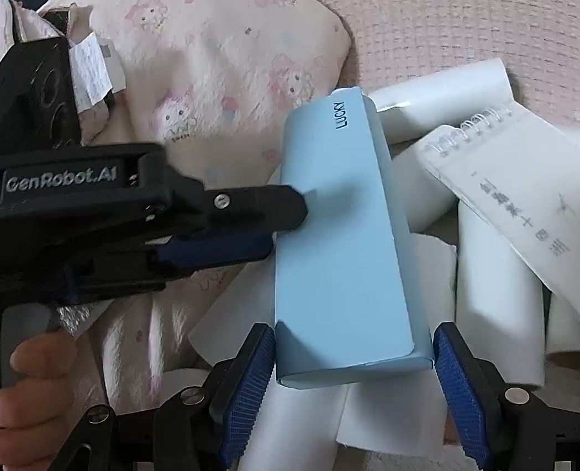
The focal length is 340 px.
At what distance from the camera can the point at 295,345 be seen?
0.10 meters

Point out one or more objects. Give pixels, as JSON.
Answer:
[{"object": "spiral notepad", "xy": [560, 221]}, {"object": "pink Hello Kitty blanket", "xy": [516, 5]}, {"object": "soft pink fabric pouch", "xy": [217, 44]}]

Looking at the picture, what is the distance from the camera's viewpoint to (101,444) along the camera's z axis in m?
0.05

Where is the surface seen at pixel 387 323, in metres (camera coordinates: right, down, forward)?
(0.027, 0.025, 0.091)

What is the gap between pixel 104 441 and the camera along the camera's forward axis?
0.05 m

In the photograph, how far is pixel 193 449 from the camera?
5.4cm

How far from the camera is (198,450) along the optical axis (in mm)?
57

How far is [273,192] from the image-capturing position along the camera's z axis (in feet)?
0.41

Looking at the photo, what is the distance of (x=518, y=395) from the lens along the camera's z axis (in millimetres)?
58

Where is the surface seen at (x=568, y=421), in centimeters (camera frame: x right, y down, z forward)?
(5.9, 4.2, 4.7)

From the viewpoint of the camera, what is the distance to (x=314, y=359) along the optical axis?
0.320ft

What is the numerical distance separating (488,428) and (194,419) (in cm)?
6.3

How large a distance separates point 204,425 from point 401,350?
0.182 feet
